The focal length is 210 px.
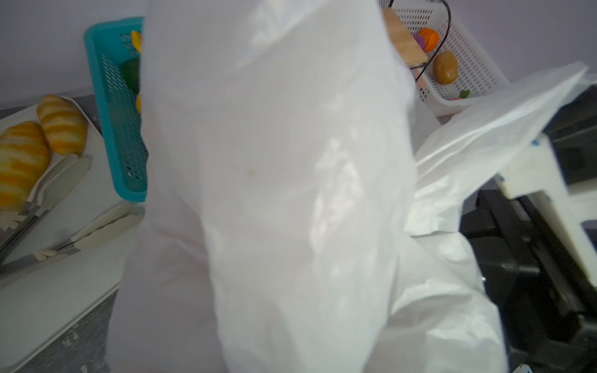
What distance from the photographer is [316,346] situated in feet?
0.20

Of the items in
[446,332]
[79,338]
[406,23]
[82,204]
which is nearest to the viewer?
[446,332]

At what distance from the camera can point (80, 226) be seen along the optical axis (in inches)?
14.13

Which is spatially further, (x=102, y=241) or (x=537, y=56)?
(x=537, y=56)

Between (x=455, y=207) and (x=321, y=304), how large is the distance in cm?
6.8

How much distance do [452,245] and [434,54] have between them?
789 millimetres

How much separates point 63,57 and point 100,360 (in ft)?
1.67

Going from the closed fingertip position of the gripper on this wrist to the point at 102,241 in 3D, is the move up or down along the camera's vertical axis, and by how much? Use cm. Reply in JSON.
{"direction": "down", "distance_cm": 3.9}

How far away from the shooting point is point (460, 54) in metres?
0.62

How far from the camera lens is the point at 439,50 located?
26.30 inches

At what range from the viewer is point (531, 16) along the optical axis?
1.628ft

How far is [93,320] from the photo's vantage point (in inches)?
12.56

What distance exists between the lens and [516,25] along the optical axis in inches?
20.56

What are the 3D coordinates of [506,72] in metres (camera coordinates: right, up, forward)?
(0.546, 0.279, 0.560)

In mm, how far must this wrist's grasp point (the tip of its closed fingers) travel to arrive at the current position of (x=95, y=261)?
427

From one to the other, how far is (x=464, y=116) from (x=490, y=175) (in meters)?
0.03

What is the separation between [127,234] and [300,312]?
433 mm

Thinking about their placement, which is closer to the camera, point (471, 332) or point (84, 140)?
point (471, 332)

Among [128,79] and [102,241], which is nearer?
[102,241]

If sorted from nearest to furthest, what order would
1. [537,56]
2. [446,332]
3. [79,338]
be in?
[446,332] < [79,338] < [537,56]

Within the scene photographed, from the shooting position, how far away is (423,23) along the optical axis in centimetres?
65.7

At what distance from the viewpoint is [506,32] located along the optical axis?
0.54m

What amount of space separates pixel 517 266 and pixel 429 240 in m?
0.08

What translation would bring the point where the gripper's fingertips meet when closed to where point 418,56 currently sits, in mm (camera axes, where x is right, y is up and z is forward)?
(231, 287, 322)

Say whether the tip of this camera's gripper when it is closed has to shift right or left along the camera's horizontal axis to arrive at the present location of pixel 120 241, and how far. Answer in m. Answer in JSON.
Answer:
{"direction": "left", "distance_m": 0.311}

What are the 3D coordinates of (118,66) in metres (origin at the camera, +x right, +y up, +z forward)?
(-0.366, 0.218, 0.417)

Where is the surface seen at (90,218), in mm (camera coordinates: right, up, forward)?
(-370, -57, 366)
